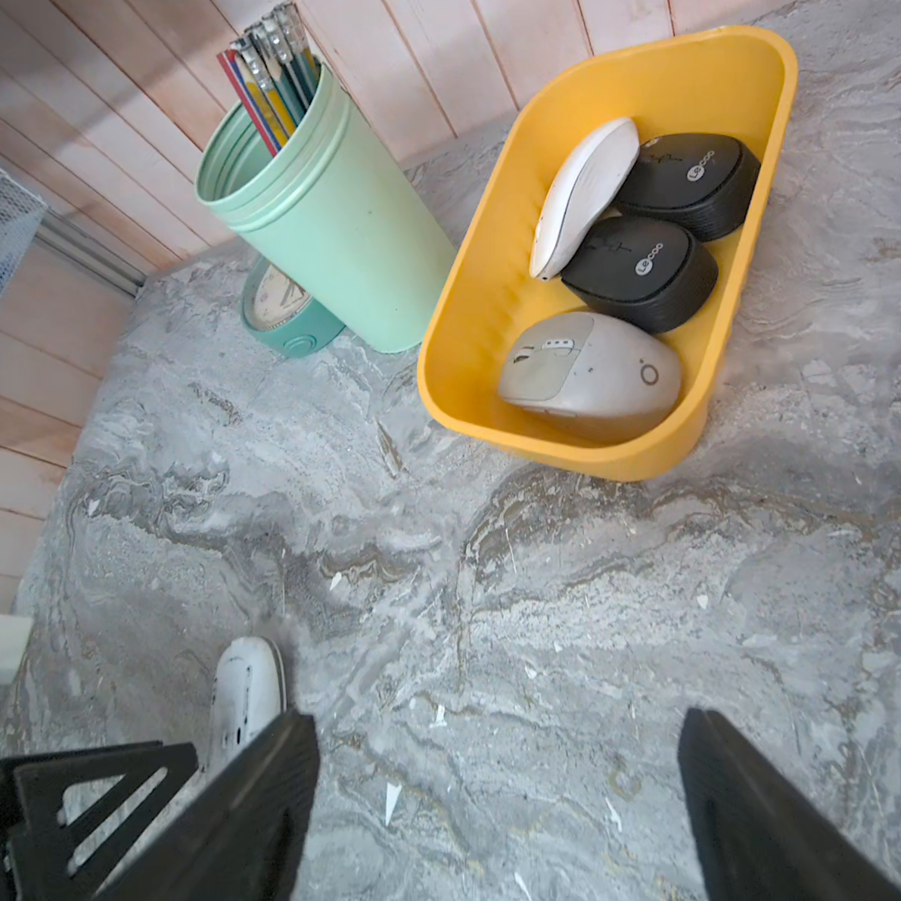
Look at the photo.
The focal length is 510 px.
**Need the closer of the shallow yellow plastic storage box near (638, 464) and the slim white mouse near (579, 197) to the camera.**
the shallow yellow plastic storage box

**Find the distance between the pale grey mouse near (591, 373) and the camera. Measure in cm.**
about 27.0 cm

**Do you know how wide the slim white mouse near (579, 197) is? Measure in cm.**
about 3.7 cm

